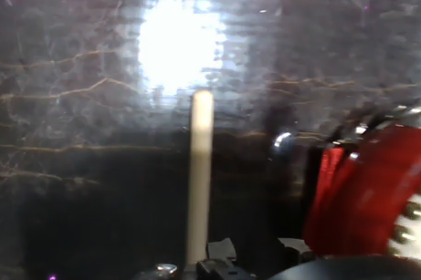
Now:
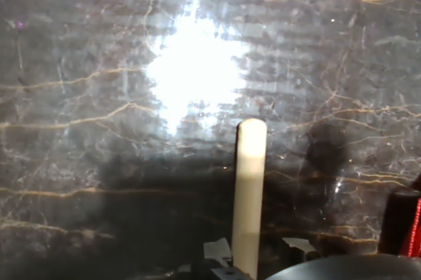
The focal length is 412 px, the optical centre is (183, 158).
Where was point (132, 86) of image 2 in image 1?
[108, 64]
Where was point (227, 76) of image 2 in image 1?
[183, 56]
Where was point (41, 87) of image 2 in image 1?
[37, 65]
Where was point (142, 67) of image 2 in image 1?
[116, 50]
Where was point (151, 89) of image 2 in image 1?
[123, 67]
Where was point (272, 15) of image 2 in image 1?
[216, 7]
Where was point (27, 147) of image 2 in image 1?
[28, 113]
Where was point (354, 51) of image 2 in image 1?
[281, 35]
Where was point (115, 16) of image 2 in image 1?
[93, 9]
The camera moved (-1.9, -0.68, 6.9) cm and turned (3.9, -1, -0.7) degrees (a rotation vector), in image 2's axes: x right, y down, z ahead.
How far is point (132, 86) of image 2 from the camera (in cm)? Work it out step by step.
Same point in image 1: (108, 64)
Lens distortion: small
Corrected for the turn = (108, 64) rotated by (-3.9, 1, 0.7) degrees = (117, 92)
Shift in x = 117 - 132 = -15 px
Pixels from centre = 117 - 183 = -66 px
Depth = (focal length * move right - pixels from centre * move ahead) / shift = (412 * (-1.9) - (-66) * 6.9) / (-15) = (-782.8 - (-455.4)) / (-15) = -327.4 / (-15) = 21.8 cm
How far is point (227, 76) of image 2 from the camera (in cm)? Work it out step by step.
Same point in image 1: (183, 56)
Lens distortion: small
Corrected for the turn = (183, 56) rotated by (-3.9, 1, 0.7) degrees = (191, 85)
Shift in x = 191 - 227 = -36 px
Pixels from centre = 191 - 183 = 8 px
Depth = (focal length * move right - pixels from centre * move ahead) / shift = (412 * (-1.9) - 8 * 6.9) / (-36) = (-782.8 - 55.2) / (-36) = -838 / (-36) = 23.3 cm
